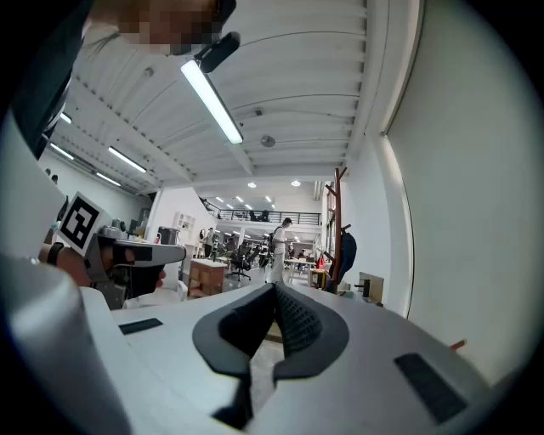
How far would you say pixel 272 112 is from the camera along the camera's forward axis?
1.578 m

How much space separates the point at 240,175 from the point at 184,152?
1.474 metres

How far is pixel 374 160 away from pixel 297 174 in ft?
5.068

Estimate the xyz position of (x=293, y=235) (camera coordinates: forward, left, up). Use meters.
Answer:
(4.929, -0.760, -0.683)

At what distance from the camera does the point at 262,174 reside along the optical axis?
2.795 m

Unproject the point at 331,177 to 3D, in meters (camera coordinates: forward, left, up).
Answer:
(2.483, -1.181, 0.834)

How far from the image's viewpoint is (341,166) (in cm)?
240.7

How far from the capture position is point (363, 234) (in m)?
1.559

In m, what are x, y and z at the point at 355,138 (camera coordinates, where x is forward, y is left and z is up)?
(1.551, -1.216, 1.195)

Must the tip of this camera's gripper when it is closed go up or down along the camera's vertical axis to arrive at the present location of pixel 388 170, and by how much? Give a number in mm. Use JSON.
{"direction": "up", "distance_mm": 570}

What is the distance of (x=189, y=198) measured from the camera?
14.940 ft

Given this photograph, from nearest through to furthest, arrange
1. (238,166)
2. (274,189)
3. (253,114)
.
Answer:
(253,114) → (238,166) → (274,189)

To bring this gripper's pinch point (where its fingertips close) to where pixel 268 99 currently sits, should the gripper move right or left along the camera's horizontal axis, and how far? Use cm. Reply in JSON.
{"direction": "left", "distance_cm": 7.3}

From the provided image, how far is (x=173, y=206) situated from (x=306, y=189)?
5155mm

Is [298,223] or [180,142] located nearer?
[180,142]

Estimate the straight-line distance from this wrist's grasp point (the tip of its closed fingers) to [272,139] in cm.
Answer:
191.1

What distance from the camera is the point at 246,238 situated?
4.464m

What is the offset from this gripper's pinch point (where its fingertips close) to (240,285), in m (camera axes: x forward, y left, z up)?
(2.876, 0.846, -1.632)

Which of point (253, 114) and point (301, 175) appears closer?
point (253, 114)

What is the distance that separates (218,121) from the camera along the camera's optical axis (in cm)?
137.8

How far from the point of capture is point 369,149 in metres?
1.342

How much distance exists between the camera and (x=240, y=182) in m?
3.081

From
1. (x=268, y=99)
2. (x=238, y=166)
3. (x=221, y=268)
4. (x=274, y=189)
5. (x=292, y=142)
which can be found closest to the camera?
(x=268, y=99)

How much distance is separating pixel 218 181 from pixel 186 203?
238.2 centimetres

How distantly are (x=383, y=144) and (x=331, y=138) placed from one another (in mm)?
921

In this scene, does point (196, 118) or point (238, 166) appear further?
point (238, 166)

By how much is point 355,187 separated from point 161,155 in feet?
14.146
